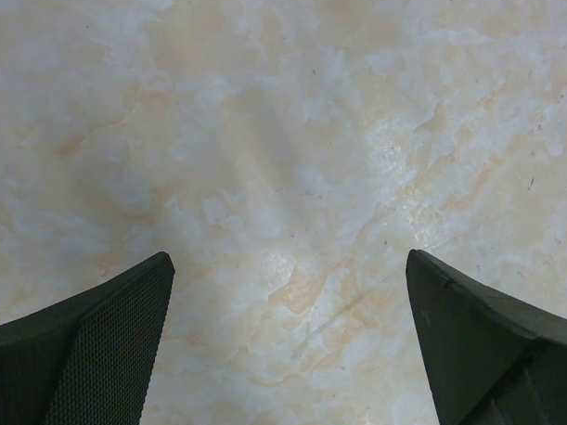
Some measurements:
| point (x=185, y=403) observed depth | 26.8 centimetres |
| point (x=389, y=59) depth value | 26.3 centimetres |
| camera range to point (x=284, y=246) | 26.6 centimetres |
